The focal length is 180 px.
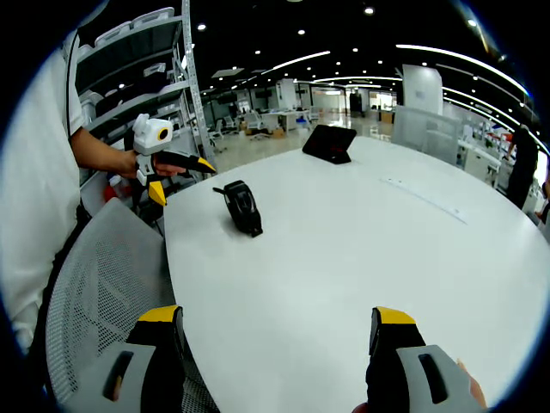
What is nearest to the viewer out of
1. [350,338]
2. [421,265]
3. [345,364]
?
[345,364]

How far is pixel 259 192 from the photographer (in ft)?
1.519

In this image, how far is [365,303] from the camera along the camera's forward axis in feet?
0.642

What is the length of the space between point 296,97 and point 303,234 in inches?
231.42

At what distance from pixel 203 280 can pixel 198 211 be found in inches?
8.92

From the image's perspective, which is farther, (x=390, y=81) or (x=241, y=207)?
(x=390, y=81)

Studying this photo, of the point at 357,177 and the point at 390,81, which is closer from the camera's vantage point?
the point at 357,177

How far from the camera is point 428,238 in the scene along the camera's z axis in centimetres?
25.5

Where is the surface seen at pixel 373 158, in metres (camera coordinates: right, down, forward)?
(0.360, -0.223, 0.586)

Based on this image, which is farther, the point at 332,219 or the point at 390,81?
the point at 390,81

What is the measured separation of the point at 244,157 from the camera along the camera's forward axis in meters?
2.995

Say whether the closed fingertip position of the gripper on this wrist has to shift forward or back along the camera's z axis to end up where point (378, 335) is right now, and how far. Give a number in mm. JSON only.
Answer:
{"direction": "back", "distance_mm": 56}

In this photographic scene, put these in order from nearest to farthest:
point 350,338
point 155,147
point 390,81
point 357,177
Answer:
point 350,338, point 155,147, point 357,177, point 390,81

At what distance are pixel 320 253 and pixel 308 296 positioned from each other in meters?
0.079

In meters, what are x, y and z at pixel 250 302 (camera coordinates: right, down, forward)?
(-0.035, 0.111, 0.222)

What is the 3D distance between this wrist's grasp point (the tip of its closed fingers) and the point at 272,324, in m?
0.095

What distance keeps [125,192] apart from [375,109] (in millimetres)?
6074

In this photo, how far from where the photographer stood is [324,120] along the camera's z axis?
4.337 m

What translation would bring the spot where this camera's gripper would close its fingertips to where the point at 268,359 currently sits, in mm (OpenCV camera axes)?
(-13, 93, 31)

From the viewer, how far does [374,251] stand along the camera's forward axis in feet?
0.854

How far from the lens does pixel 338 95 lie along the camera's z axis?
15.240 feet

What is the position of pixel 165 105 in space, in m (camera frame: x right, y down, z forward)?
(-0.956, -0.970, 1.122)

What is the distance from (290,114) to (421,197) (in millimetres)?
4292

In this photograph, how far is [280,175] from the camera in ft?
1.753

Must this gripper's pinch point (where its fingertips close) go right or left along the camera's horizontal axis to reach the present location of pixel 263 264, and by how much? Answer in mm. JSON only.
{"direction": "left", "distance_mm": 25}

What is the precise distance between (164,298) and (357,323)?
0.984 ft

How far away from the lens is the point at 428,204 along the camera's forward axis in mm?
334
